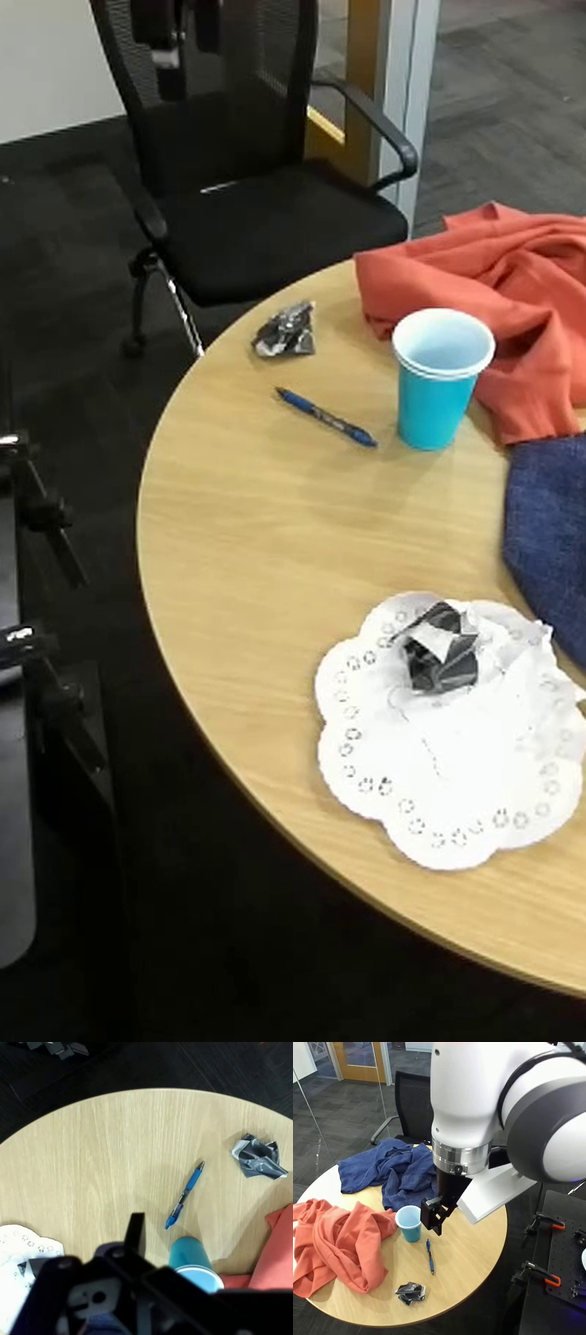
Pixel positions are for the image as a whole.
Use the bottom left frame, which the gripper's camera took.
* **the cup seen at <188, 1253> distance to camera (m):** 0.463
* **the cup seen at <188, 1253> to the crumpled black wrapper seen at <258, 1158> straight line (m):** 0.188
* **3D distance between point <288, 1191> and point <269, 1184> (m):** 0.038
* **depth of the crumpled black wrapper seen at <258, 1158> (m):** 0.463
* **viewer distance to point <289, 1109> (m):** 1.268
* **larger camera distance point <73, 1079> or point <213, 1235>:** point <73, 1079>
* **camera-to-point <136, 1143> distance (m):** 0.487
